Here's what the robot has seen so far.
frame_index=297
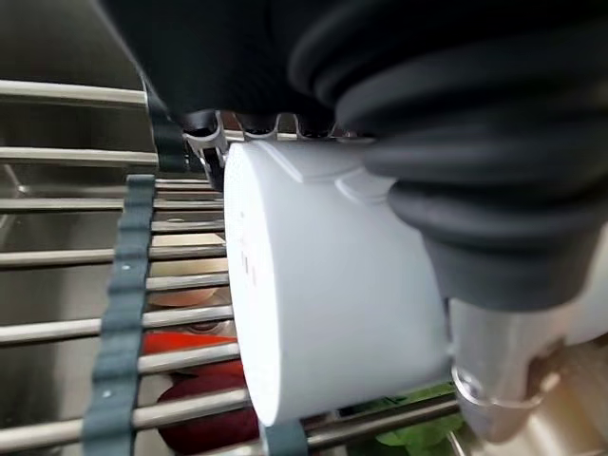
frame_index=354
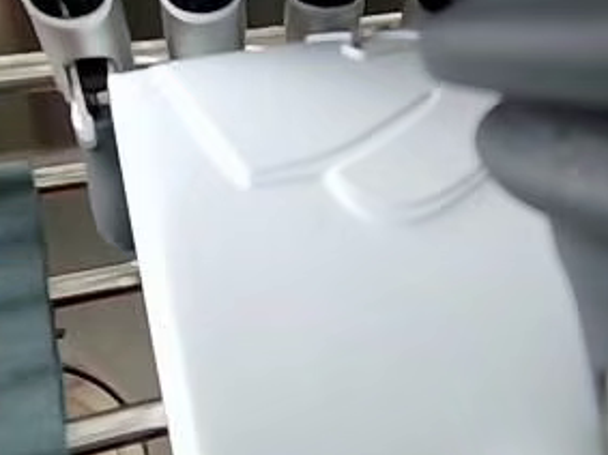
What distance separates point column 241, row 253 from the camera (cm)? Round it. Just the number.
7
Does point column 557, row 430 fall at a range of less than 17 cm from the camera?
yes
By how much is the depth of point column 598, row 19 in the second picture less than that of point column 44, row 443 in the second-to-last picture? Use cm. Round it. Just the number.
4
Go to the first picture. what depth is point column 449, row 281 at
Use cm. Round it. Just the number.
6
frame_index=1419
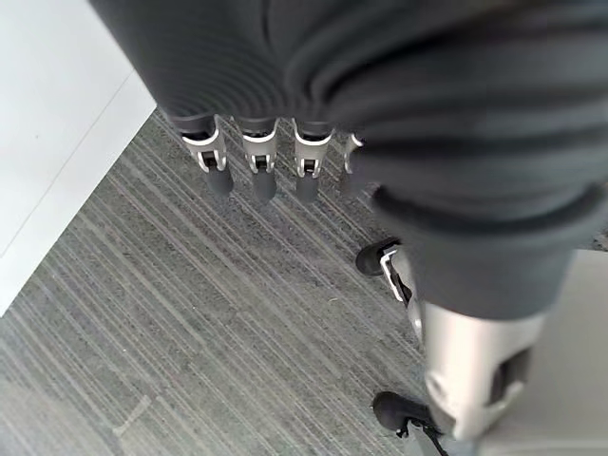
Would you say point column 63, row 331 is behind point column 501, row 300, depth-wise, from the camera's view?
yes
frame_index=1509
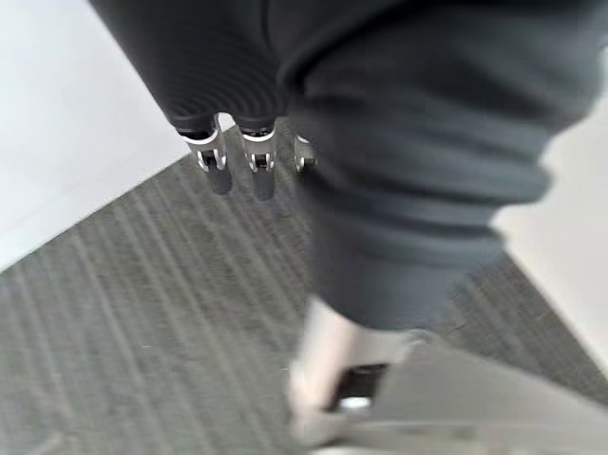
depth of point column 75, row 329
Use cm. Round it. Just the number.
65
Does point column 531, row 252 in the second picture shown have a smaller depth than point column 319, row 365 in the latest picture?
yes
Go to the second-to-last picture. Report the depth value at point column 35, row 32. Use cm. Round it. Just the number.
38
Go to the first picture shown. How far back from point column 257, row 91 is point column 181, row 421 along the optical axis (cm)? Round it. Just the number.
3
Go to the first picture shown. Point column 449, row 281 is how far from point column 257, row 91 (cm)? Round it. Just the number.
7
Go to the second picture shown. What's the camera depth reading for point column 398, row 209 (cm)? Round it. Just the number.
7
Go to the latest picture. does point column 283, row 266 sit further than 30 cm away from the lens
yes
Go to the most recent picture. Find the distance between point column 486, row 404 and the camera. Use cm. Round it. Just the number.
23
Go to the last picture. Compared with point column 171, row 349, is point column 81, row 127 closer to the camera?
yes
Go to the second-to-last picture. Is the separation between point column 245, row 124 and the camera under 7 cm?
no
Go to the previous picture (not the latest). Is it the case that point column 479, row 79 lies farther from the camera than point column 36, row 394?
no
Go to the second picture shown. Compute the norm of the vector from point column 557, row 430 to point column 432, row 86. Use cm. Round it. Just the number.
4
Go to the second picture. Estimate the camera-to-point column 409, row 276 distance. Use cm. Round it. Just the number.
7
